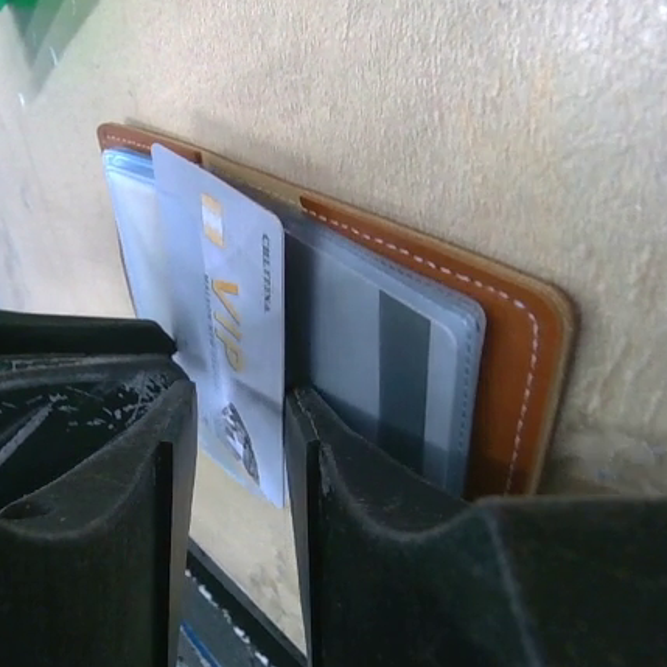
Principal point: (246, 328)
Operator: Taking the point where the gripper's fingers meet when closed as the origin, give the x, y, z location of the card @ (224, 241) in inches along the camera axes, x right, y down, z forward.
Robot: [-0.1, -1.4, -0.6]
